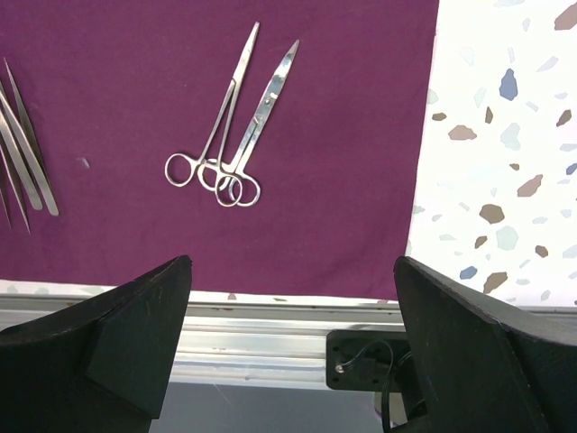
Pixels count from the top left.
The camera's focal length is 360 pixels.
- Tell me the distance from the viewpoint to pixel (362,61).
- roughly 10.1 in
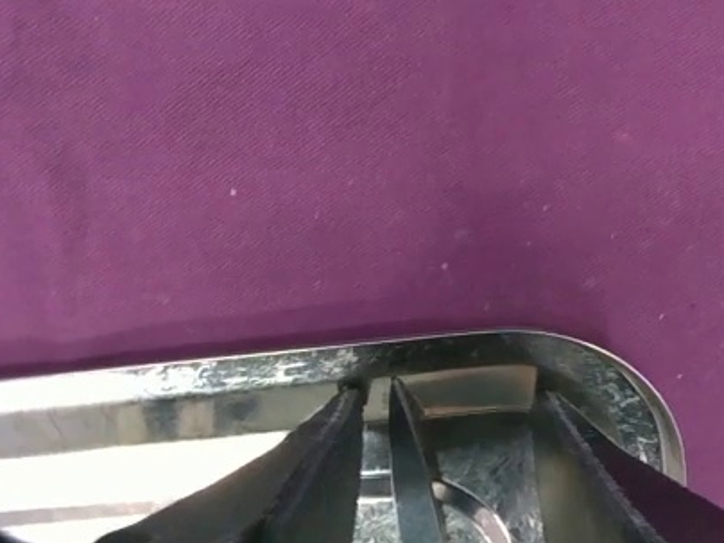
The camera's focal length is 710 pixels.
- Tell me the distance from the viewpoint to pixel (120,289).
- roughly 6.1 in
